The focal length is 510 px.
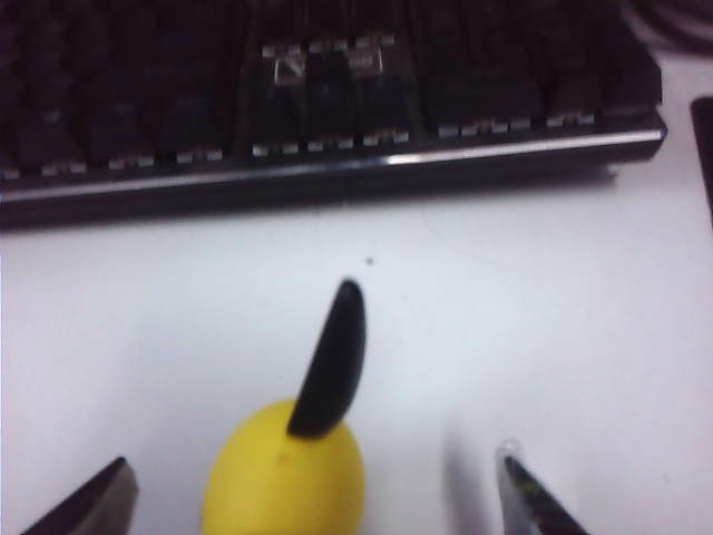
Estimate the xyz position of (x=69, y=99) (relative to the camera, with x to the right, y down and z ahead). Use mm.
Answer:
(-102, -58, 177)

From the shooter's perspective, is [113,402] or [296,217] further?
[296,217]

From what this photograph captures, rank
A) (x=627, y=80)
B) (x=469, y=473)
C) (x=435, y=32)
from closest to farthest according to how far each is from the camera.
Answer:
(x=469, y=473)
(x=627, y=80)
(x=435, y=32)

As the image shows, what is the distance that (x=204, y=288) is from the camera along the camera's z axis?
17.2 cm

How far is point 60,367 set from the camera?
15.4 cm

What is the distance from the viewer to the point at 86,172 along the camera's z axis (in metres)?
0.174

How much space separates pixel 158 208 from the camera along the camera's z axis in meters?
0.182

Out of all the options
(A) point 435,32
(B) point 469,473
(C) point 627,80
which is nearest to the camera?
(B) point 469,473

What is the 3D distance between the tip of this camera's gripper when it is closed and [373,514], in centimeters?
3.8

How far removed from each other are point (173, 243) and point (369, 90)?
89 millimetres

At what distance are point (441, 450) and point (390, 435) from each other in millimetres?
14

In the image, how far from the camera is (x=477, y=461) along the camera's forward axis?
131mm

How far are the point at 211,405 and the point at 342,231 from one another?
2.99 inches

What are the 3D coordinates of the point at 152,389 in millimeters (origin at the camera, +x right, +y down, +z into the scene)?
(-61, 36, 148)

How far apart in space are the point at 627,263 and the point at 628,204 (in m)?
0.030

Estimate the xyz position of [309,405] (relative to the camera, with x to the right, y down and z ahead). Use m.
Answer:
(-0.008, 0.022, 0.079)

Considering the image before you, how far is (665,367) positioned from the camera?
0.477 ft

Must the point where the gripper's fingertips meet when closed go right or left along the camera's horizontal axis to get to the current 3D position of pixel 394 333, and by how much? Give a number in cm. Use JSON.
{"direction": "right", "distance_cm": 1.9}

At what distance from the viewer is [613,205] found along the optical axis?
0.188 m

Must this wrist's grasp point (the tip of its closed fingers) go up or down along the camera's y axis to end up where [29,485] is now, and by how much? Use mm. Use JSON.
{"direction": "down", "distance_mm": 20}

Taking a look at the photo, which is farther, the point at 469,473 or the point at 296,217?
the point at 296,217

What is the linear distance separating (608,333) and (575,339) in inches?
0.41

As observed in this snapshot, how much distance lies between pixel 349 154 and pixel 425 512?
11.0 centimetres

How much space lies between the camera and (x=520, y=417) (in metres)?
0.138

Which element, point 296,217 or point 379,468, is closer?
point 379,468

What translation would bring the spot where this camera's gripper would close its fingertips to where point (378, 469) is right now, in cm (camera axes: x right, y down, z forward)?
(1.3, 1.5, 3.5)

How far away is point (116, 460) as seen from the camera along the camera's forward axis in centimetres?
9.0
